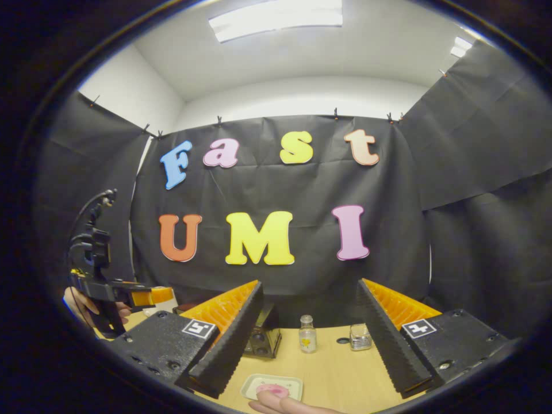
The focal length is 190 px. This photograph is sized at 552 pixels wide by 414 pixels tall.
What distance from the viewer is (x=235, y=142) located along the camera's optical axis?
3.535ft

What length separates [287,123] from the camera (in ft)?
3.577

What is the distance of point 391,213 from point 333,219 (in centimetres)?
32.3

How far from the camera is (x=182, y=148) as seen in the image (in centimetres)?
107.0

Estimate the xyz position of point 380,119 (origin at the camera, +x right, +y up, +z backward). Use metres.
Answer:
(0.695, 0.704, -0.994)

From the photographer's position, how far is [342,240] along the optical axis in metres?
0.833

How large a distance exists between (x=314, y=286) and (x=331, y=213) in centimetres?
41.6

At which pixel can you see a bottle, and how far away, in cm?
(306, 335), 45.9 cm

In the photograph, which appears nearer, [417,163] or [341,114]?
[417,163]

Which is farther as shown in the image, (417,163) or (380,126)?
(380,126)

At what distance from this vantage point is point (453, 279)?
0.461 m

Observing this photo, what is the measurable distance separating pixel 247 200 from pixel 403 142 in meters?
1.044

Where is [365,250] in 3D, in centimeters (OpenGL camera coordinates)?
(42.8, -24.5, -79.8)

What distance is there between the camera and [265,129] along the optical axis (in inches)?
43.13

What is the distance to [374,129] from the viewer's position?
0.977 meters

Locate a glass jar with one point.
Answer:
(360, 337)

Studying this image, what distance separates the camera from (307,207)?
912 mm

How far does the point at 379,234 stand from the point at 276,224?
52.8 centimetres
